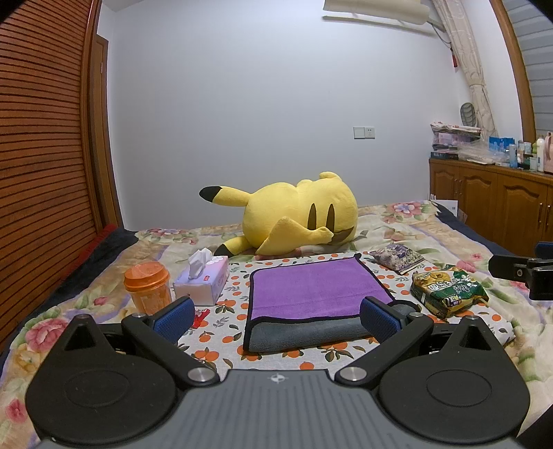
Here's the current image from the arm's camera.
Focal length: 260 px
Estimate the extra distance from the camera to point [266, 81] compared with point [431, 387].

approximately 1.597 m

Estimate the extra distance from the camera to point [263, 301] compared with point [299, 335].

approximately 0.141 m

Estimate the extra distance from the camera to point [211, 25] compared with point [223, 231].

approximately 0.307 m

